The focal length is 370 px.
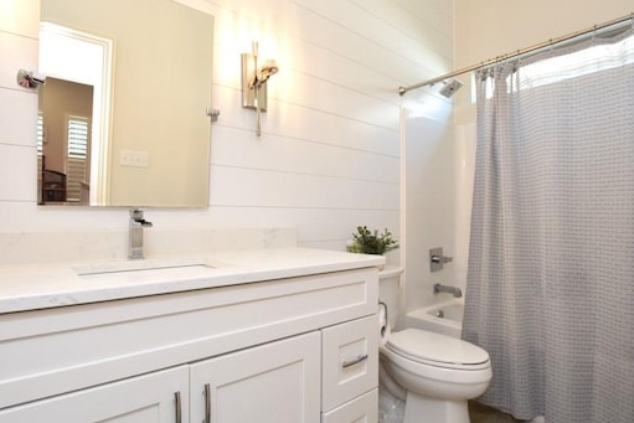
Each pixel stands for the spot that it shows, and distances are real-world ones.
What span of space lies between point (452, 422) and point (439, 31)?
8.27ft

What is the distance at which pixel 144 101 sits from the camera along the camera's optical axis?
1318 millimetres

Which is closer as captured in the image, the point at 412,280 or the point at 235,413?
the point at 235,413

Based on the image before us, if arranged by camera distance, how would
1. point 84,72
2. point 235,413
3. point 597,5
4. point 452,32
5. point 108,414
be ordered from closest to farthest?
point 108,414
point 235,413
point 84,72
point 597,5
point 452,32

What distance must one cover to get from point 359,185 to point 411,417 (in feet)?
3.89

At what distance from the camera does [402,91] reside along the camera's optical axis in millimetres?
2393

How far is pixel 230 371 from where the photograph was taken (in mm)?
940

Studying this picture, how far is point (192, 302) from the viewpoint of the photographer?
876 mm

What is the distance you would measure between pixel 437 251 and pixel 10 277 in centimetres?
235

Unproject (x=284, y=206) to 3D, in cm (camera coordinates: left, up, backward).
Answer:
(16, 2, -175)

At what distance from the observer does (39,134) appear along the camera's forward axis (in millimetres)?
1081

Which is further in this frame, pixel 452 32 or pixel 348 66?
pixel 452 32

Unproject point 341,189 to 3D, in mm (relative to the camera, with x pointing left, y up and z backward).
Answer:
(-130, 123, -2030)

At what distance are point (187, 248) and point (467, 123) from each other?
7.38ft

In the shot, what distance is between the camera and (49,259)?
1.07 meters

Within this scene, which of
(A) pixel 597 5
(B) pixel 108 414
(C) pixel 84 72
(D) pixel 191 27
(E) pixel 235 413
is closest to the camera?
(B) pixel 108 414

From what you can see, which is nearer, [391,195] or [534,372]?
[534,372]

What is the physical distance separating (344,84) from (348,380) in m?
1.50

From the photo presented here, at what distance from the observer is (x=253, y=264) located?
1.13 metres

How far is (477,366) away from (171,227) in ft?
4.43

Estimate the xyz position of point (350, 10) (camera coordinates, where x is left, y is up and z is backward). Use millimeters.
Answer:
(-182, 1136, -2088)

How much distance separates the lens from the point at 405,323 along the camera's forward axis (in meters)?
2.28

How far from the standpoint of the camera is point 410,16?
8.19ft
